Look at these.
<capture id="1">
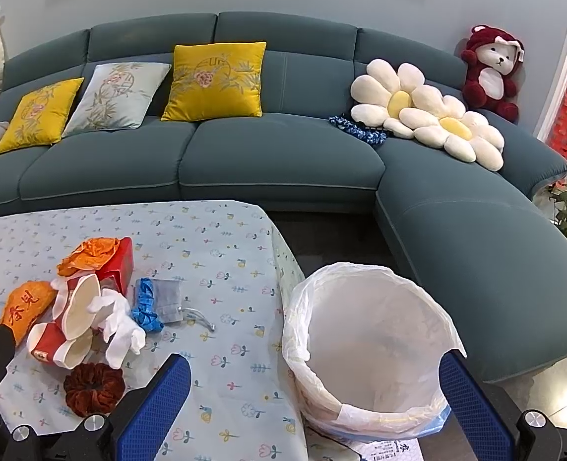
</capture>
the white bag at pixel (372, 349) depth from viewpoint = 529 mm
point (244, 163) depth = 985 mm
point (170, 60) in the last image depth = 1265 mm
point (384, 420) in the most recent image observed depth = 276 mm
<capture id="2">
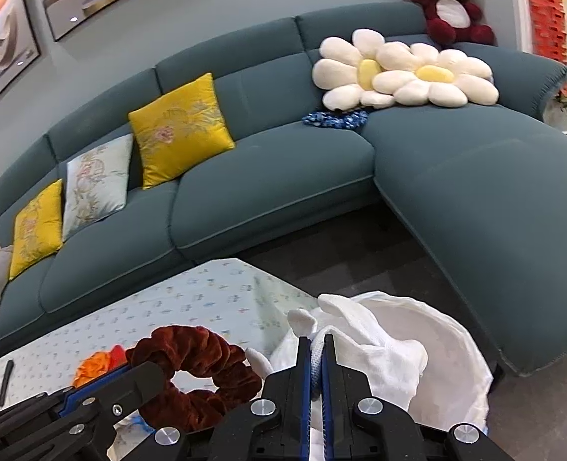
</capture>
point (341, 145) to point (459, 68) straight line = 699 mm
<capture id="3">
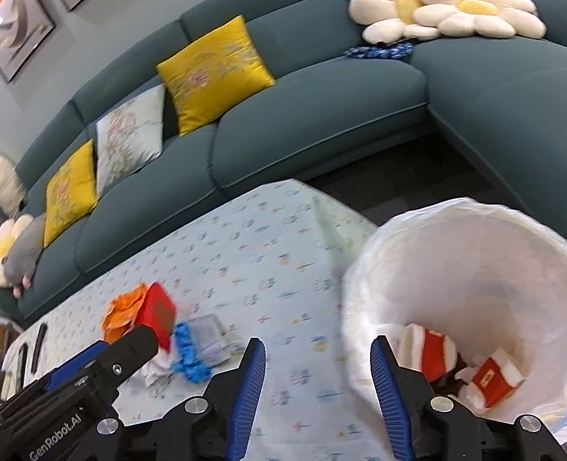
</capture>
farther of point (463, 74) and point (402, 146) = point (402, 146)
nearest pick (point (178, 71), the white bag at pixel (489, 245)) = the white bag at pixel (489, 245)
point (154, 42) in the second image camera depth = 1272 mm
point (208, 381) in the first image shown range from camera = 331 mm
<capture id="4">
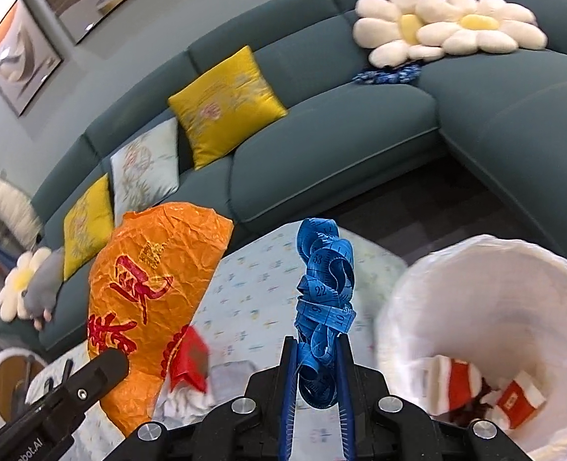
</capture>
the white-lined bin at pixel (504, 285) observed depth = 314 mm
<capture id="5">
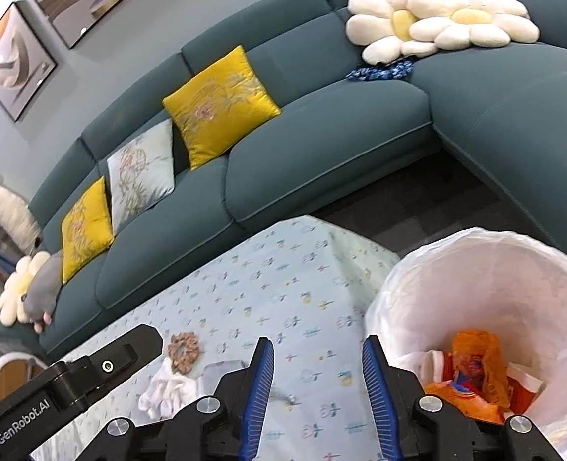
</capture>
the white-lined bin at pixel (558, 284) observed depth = 235 mm
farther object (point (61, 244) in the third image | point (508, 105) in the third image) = point (61, 244) in the third image
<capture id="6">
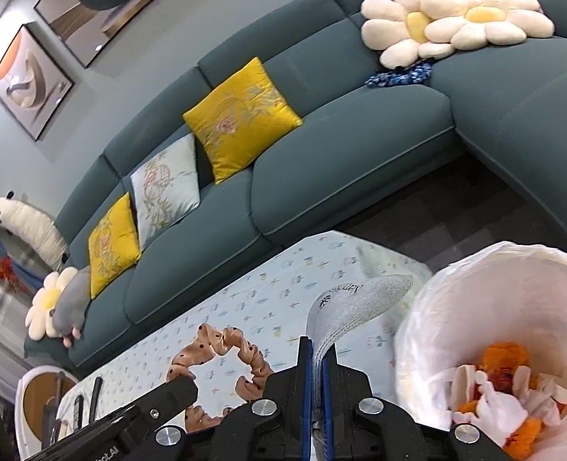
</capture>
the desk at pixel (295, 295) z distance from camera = 477 mm
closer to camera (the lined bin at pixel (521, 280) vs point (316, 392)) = point (316, 392)
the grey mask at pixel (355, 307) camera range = 114 mm
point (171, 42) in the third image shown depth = 1206 mm
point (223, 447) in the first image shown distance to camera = 267 mm
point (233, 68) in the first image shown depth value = 1191 mm
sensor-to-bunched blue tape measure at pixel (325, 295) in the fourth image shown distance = 117 mm
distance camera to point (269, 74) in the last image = 1248 mm
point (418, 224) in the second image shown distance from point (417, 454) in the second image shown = 706 mm
